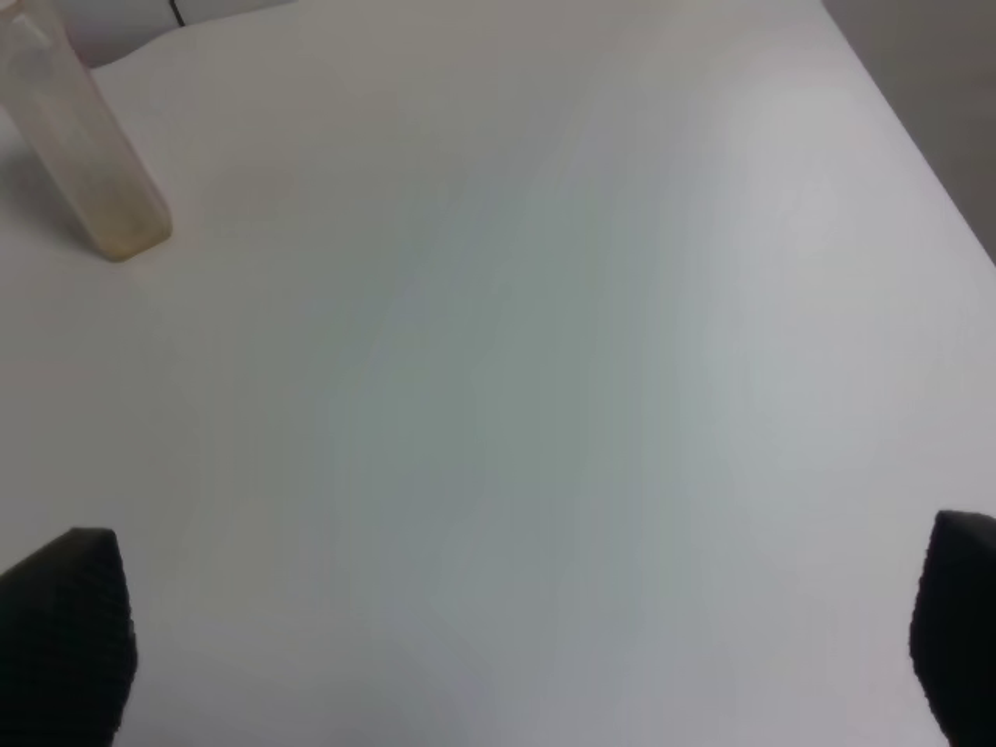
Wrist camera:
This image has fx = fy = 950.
Prompt: The distance from the gripper fingertips to the bottle at column 86, row 148 is what? (in millimeters) Leave out the unit.
Response: 448

